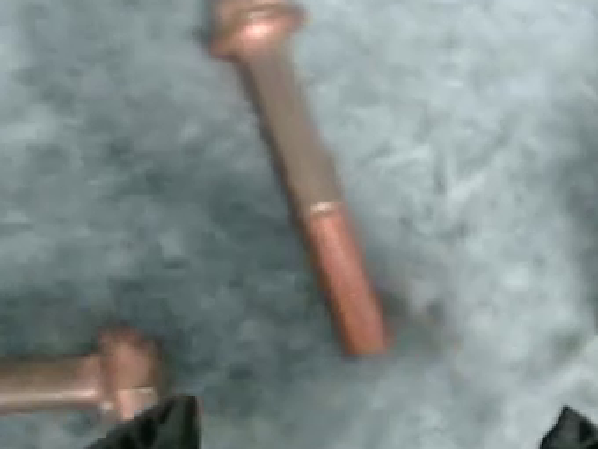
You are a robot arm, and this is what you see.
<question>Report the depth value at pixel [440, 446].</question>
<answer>It's roughly 0.145 m from the lens.</answer>
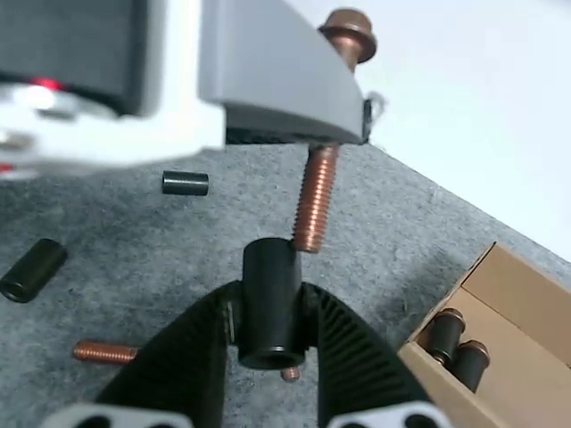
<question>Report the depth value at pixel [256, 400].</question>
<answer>It's roughly 0.206 m from the lens.</answer>
